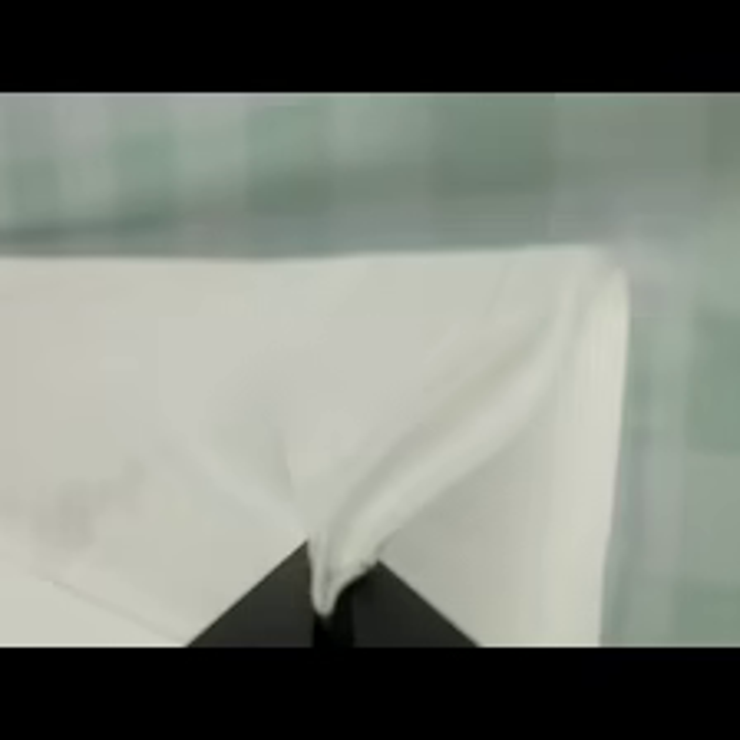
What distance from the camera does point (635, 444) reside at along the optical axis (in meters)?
0.220

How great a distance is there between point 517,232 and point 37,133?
0.774 feet

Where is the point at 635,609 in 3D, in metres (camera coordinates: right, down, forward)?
(0.096, 0.061, 0.232)

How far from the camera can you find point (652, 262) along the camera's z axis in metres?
0.206

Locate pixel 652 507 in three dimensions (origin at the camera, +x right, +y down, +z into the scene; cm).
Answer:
(9.7, 2.8, 22.1)

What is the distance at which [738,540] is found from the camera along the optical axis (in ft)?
0.689

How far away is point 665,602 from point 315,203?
172 mm

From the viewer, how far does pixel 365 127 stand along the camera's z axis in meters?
0.248

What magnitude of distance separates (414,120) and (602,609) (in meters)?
0.164

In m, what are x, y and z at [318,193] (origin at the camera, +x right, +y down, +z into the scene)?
(-0.001, -0.076, 0.264)

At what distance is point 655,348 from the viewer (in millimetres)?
210

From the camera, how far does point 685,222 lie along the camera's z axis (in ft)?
0.653

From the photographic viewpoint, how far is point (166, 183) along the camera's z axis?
0.307m

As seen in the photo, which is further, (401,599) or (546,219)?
(546,219)

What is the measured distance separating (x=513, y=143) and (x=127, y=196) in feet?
0.564

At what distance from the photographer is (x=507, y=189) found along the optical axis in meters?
0.224

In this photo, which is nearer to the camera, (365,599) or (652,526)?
(365,599)

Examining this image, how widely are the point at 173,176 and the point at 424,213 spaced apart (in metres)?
0.115

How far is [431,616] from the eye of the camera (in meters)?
0.144

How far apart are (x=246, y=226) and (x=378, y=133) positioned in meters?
0.066

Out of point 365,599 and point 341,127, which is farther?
point 341,127
